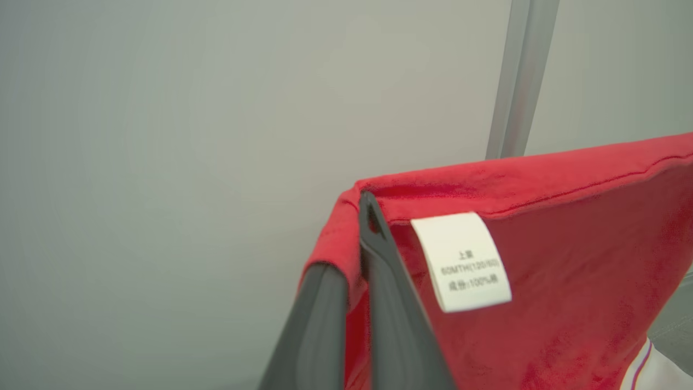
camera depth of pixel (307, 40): 276 mm.
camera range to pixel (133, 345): 425 mm.
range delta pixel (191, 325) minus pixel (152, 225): 88 mm.
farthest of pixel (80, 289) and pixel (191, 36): Pixel (80, 289).
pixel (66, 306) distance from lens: 371 mm.
